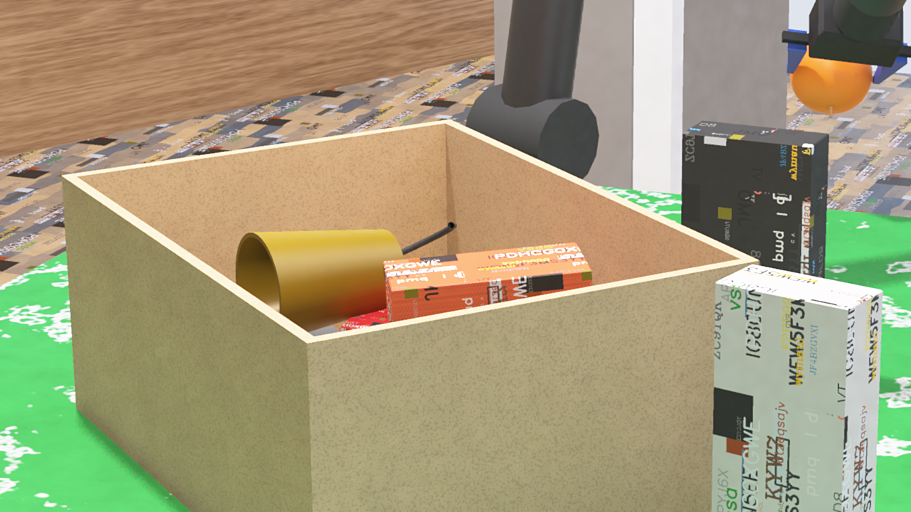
What's the depth to the point at column 344, row 99? -> 5.87 m
What's the depth to the cup seen at column 317, row 273? -> 1.64 m
What's the depth to the point at column 335, row 35? -> 5.94 m
What's the depth to the point at column 602, row 327? -> 1.50 m
What's the depth to the point at column 558, row 275? -> 1.55 m
What's the depth to the point at column 650, row 252? -> 1.64 m
Let me check the distance from the point at column 558, row 275 to the cup seen at column 317, row 273. -> 0.17 m
distance camera the point at column 262, row 449 -> 1.49 m
